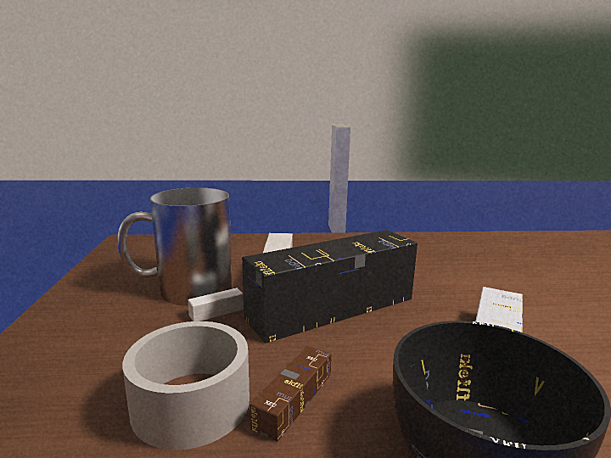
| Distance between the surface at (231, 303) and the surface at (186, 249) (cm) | 8 |
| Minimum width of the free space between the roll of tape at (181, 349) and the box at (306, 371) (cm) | 1 |
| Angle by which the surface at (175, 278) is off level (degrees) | 89 |
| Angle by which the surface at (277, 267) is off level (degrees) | 1 |
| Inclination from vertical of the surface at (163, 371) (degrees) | 0 |
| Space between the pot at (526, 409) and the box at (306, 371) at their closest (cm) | 7 |
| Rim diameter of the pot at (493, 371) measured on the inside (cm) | 12 |
